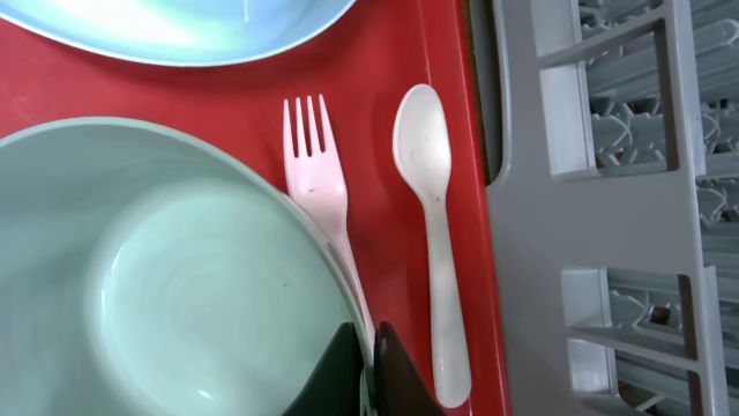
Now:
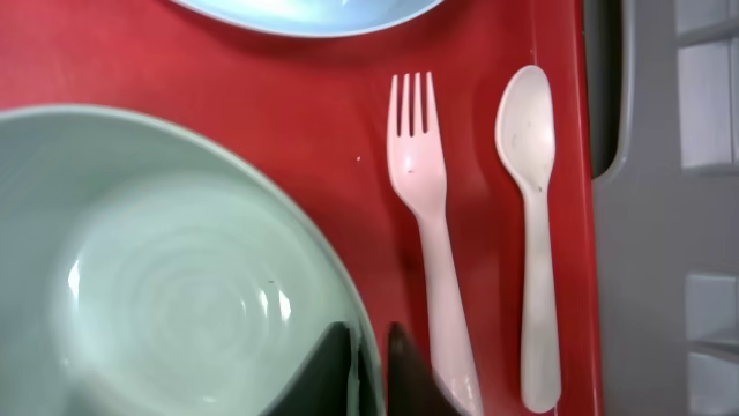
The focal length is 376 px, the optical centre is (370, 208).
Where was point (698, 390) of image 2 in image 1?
[577, 370]
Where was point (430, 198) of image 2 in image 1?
[331, 214]
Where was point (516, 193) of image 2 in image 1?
[417, 203]
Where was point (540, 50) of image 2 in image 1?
[432, 67]
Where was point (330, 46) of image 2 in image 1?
[220, 72]
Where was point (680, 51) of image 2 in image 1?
[541, 72]
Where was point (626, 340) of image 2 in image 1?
[522, 332]
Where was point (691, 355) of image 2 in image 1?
[569, 341]
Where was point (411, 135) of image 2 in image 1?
[309, 156]
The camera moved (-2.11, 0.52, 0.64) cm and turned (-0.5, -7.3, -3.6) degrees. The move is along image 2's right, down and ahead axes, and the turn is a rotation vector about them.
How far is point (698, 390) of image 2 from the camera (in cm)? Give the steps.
In image 1: (577, 370)
Lens distortion: small
Without the rotation = (577, 370) rotated by (0.5, 7.3, 3.6) degrees = (632, 394)
Parallax in x = 632 - 698 = -66 px
Pixels from centre = 632 - 370 = 262 px
Depth = (focal length * move right - pixels from centre * move ahead) / parallax = (376 * (-2.11) - 262 * 0.64) / (-66) = (-793.36 - 167.68) / (-66) = -961.04 / (-66) = 14.6 cm
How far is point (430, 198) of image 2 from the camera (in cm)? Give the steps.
In image 1: (331, 214)
Lens distortion: small
Without the rotation = (331, 214) rotated by (0.5, 7.3, 3.6) degrees = (379, 210)
Parallax in x = 379 - 430 = -51 px
Pixels from centre = 379 - 370 = 9 px
Depth = (focal length * move right - pixels from centre * move ahead) / parallax = (376 * (-2.11) - 9 * 0.64) / (-51) = (-793.36 - 5.76) / (-51) = -799.12 / (-51) = 15.7 cm
